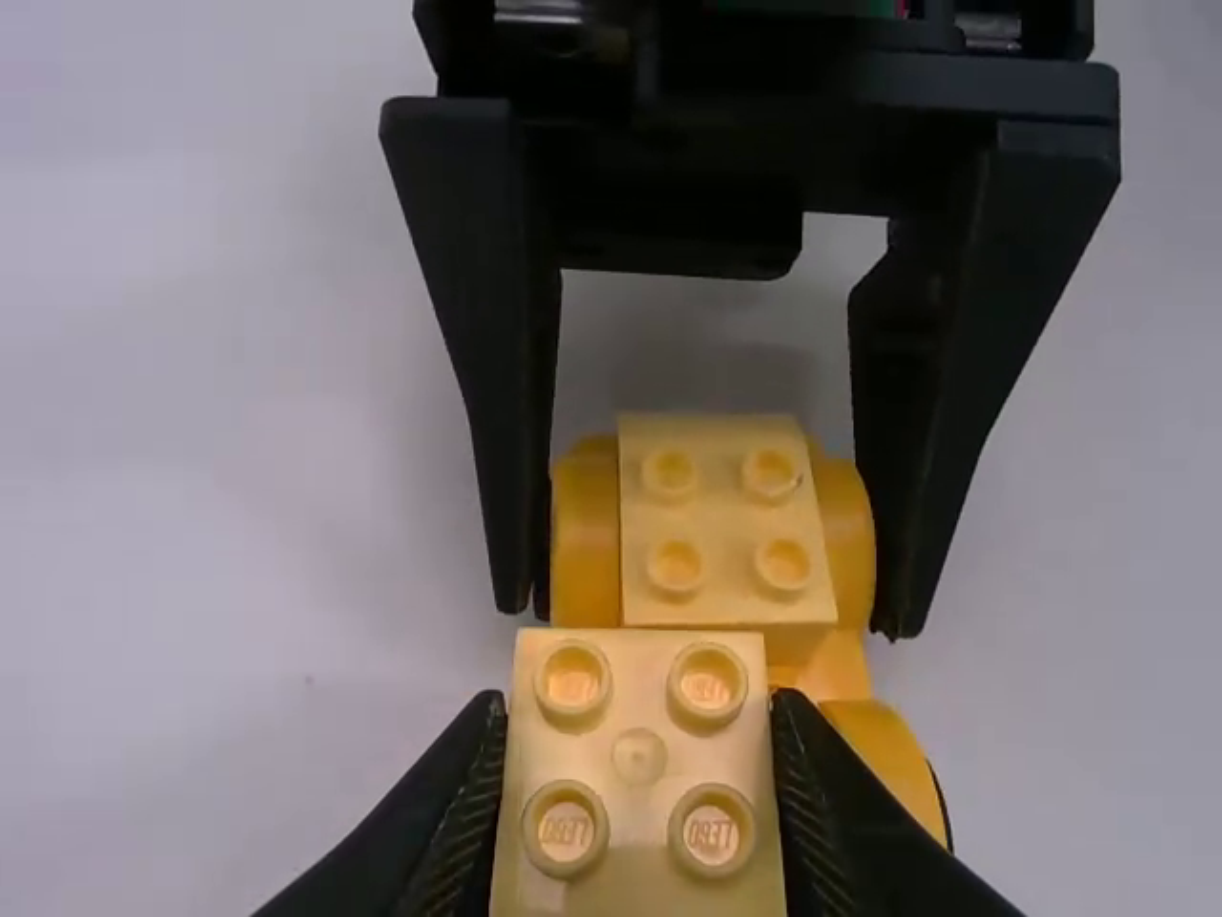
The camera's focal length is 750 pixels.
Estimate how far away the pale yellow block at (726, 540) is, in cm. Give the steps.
True size: about 3.1 cm
Opposite edges: (621, 540), (823, 540)
Size in pixels = 823 - 621 = 202 px
Distance from the camera = focal length * true size / size in pixels = 750 * 3.1 / 202 = 11.5 cm
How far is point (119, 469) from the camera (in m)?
0.164
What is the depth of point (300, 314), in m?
0.192
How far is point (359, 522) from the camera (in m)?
0.159
